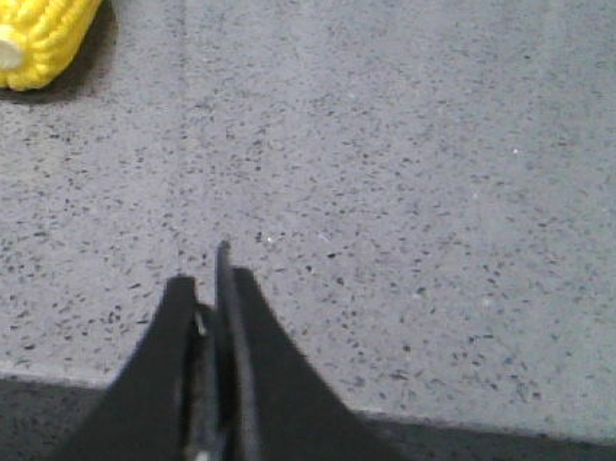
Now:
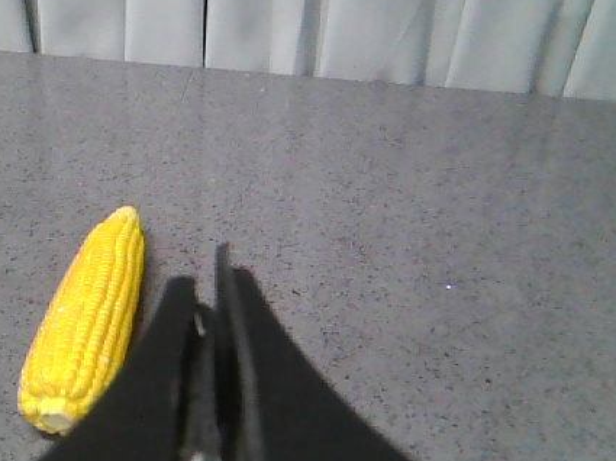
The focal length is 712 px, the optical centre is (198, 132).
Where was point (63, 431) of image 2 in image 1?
[10, 73]
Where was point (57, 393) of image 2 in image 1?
[0, 18]
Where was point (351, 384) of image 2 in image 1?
[364, 61]
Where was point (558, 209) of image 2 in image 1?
out of view
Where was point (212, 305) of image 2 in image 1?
on the gripper
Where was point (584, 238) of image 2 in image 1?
out of view
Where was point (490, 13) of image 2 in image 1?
out of view
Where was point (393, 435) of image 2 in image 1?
[418, 95]
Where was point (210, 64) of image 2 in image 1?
out of view
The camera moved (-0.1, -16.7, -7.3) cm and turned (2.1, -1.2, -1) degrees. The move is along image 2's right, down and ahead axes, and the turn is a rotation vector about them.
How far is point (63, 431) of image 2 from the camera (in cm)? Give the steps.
Match in image 1: (10, 73)
Lens distortion: small
With the camera's turn undone = (10, 73) rotated by (-2.1, 1.2, 1) degrees = (27, 96)
Shift in y = 96 − 431 = -335 px
Pixels from centre = 96 − 132 = -36 px
Depth = (focal length × move down − pixels from centre × move ahead) / shift = (712 × (-16.7) − (-36) × (-7.3)) / (-335) = (-11890.4 − 262.8) / (-335) = -12153.2 / (-335) = 36.3 cm
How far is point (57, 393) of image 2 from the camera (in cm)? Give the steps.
Match in image 1: (0, 18)
Lens distortion: small
With the camera's turn undone = (0, 18) rotated by (-2.1, 1.2, 1) degrees = (19, 42)
Shift in y = 42 − 393 = -351 px
Pixels from centre = 42 − 132 = -90 px
Depth = (focal length × move down − pixels from centre × move ahead) / shift = (712 × (-16.7) − (-90) × (-7.3)) / (-351) = (-11890.4 − 657) / (-351) = -12547.4 / (-351) = 35.7 cm
